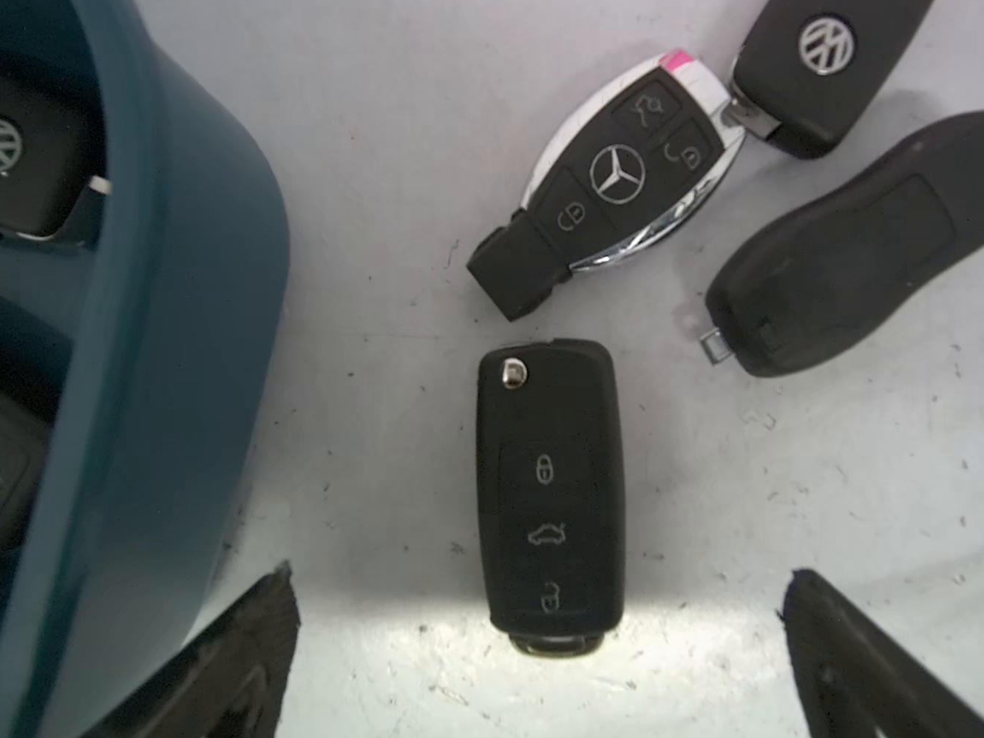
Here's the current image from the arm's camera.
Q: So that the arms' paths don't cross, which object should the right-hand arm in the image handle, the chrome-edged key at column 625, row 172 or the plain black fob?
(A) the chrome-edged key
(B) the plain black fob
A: B
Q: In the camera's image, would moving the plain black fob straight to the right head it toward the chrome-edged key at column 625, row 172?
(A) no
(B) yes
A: A
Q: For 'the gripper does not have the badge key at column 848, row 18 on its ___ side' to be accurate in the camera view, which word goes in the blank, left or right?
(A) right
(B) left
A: B
